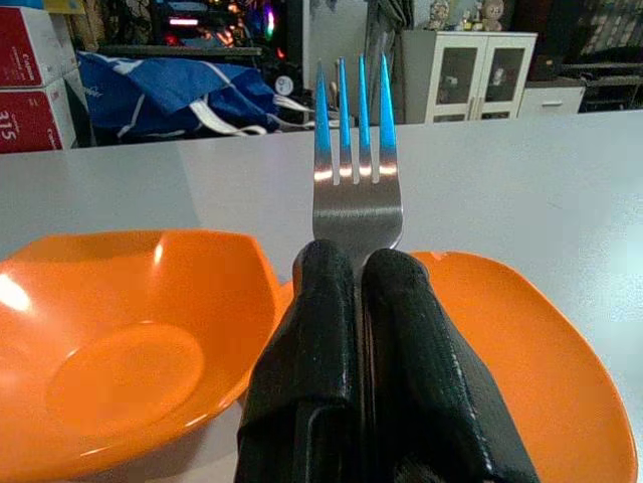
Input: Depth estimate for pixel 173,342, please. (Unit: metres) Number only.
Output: 0.260
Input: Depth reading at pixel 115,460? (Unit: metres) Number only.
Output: 0.148
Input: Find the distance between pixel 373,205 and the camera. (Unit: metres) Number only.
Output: 0.121
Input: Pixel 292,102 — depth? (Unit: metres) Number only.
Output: 0.930
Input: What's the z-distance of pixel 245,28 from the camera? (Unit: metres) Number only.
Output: 1.210
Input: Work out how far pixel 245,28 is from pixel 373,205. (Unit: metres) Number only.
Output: 1.279
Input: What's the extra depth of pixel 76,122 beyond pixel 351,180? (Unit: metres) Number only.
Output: 0.638
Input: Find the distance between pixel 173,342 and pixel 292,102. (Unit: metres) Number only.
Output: 0.770
